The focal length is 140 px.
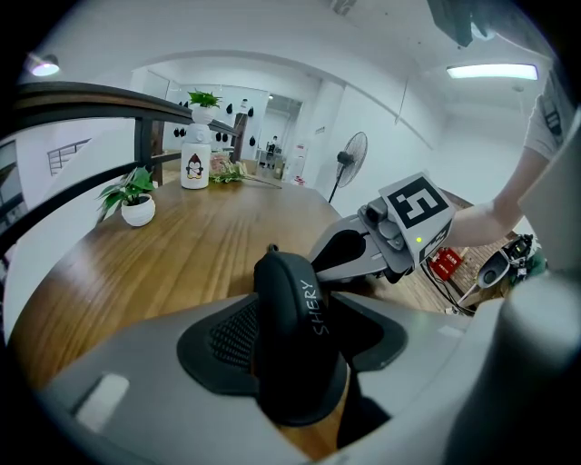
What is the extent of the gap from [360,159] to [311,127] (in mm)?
1591

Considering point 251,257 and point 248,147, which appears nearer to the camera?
point 251,257

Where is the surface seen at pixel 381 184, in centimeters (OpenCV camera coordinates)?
(161.1, -83.0, 216.0)

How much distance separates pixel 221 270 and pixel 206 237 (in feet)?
0.24

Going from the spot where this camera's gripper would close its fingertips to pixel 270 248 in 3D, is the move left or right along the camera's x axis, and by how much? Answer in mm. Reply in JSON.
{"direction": "left", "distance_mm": 44}

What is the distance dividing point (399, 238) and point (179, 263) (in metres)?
0.27

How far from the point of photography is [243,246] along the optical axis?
211mm

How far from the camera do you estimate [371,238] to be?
0.513ft

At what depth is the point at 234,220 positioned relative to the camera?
267 millimetres

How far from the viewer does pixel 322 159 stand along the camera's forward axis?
1850 mm

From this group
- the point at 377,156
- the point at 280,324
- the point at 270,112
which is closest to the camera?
the point at 280,324

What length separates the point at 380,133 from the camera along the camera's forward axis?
1.67 metres

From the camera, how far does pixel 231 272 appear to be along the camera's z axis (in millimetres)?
163

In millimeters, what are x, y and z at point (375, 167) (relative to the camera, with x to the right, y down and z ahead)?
(1386, -1059, 1977)

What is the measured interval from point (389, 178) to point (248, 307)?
2.89 m

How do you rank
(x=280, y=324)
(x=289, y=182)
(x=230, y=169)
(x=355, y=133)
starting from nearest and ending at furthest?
(x=280, y=324) → (x=230, y=169) → (x=355, y=133) → (x=289, y=182)

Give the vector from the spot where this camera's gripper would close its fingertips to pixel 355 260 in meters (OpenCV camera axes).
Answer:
(0.068, -0.017, 0.045)

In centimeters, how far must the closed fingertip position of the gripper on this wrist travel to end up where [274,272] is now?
3.0

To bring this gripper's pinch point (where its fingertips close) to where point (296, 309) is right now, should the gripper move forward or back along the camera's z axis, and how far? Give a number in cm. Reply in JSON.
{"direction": "back", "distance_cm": 2.0}

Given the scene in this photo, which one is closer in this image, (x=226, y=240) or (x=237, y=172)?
(x=226, y=240)

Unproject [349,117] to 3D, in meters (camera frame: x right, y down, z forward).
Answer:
(0.806, -1.599, 1.524)

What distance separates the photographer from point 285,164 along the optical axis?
3562 mm

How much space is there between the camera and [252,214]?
0.31 meters

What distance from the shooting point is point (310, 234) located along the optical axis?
0.994 ft

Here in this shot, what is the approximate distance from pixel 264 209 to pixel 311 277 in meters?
0.27

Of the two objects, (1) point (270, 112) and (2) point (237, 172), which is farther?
(1) point (270, 112)

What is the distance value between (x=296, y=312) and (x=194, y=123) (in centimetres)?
45.6
